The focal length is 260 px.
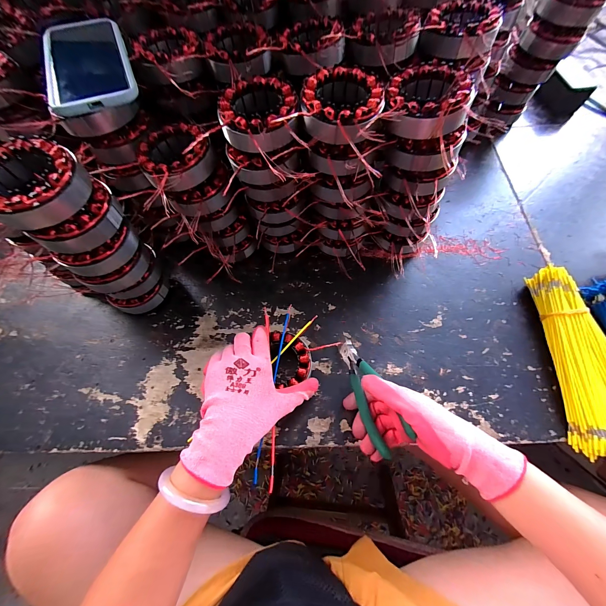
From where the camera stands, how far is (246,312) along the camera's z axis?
1.382 ft

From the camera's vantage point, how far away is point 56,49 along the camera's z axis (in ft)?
0.996

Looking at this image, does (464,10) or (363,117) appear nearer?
(363,117)

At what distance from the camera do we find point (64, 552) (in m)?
0.287

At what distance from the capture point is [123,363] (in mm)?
389

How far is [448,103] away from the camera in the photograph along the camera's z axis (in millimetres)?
255

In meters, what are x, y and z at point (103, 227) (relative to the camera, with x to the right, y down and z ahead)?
(-0.210, -0.080, 0.277)

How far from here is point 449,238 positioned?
457 millimetres

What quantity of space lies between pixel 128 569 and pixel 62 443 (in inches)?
8.06

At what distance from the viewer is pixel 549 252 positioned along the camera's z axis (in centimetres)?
43.0

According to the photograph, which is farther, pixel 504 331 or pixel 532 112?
pixel 532 112

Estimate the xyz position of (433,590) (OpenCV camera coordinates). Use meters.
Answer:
(0.177, 0.389, 0.357)

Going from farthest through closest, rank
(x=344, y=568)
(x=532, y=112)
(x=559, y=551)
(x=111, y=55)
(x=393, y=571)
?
1. (x=532, y=112)
2. (x=393, y=571)
3. (x=344, y=568)
4. (x=111, y=55)
5. (x=559, y=551)

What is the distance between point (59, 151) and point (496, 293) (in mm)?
566

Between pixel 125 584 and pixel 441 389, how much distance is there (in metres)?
0.383

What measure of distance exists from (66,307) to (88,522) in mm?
307

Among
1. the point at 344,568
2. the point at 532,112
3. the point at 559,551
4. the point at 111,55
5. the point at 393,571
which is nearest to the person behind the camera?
the point at 559,551

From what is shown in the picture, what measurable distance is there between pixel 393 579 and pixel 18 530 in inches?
18.51

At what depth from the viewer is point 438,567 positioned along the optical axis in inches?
14.98

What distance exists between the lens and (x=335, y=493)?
773 millimetres

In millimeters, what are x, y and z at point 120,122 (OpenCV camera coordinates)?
(-215, -212, 309)

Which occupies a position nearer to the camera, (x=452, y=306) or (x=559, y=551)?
(x=559, y=551)

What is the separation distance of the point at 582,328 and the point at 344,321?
1.016ft
